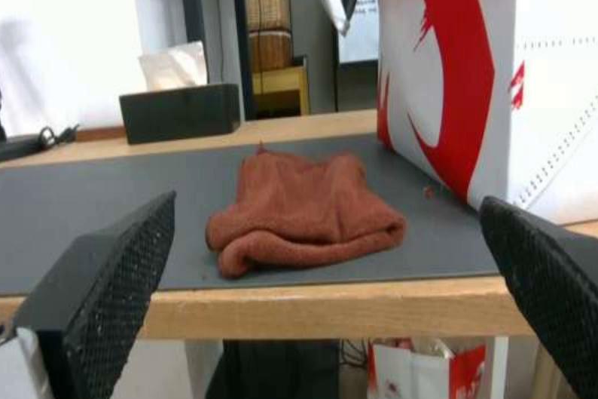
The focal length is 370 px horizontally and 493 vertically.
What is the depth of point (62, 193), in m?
0.458
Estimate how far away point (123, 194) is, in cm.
42.5
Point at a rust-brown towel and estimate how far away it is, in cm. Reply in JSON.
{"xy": [303, 217], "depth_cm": 24.9}
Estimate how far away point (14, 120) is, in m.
0.998
